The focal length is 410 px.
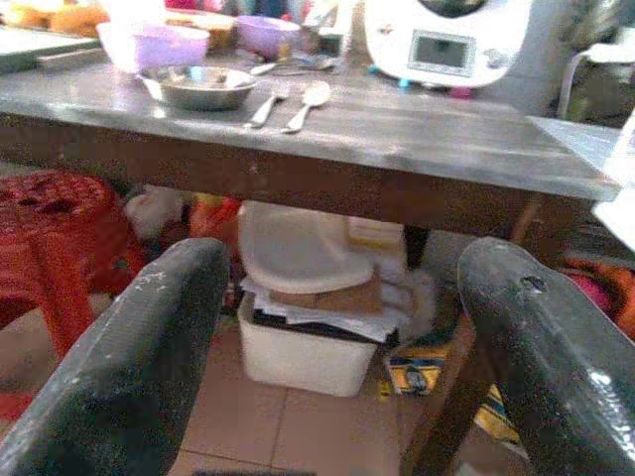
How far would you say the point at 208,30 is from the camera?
2.537 feet

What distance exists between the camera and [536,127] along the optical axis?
612mm

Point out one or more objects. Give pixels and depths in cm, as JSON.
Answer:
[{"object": "white bin", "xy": [308, 336], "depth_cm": 88.8}]

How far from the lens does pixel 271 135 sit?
43.1 cm

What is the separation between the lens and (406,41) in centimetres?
75.7

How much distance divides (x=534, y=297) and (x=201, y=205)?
1084 mm

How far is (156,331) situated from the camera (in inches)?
2.48

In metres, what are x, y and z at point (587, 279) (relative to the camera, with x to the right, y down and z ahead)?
(0.659, 0.104, 0.984)

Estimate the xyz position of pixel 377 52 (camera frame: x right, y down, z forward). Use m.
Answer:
(0.109, -0.348, 0.758)

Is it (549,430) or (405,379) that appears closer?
(549,430)

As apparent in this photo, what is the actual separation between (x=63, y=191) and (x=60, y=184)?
0.032 metres

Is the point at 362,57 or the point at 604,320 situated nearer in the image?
the point at 604,320

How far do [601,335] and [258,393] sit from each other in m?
1.028

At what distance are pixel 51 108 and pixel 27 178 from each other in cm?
47.1

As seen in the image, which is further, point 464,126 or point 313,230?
point 313,230

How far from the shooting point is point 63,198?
768mm

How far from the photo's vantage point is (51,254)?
0.671 metres

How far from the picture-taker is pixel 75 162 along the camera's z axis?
50.7 centimetres
